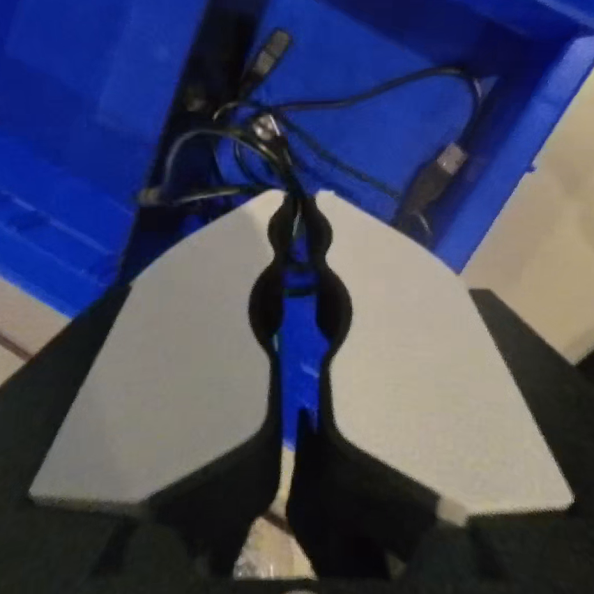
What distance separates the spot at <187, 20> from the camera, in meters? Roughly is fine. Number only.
0.29

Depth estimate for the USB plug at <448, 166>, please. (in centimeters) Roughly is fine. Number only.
28

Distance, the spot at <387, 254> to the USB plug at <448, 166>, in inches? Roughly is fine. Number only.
8

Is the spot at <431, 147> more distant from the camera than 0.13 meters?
yes

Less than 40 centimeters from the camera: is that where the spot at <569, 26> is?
yes

